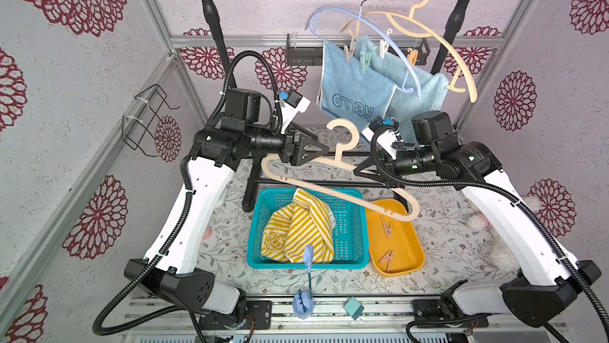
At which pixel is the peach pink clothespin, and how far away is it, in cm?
(388, 230), 90.3 cm
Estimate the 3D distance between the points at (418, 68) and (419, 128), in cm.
21.3
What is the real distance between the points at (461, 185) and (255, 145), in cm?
39.7
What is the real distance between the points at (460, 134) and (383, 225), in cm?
66.8
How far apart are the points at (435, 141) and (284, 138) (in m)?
0.29
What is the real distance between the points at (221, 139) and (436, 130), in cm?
39.1
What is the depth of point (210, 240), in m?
0.91
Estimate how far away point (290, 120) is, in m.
0.55
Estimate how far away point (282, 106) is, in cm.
54.9
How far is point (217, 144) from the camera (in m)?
0.46
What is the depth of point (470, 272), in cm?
83.3
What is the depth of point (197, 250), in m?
0.40
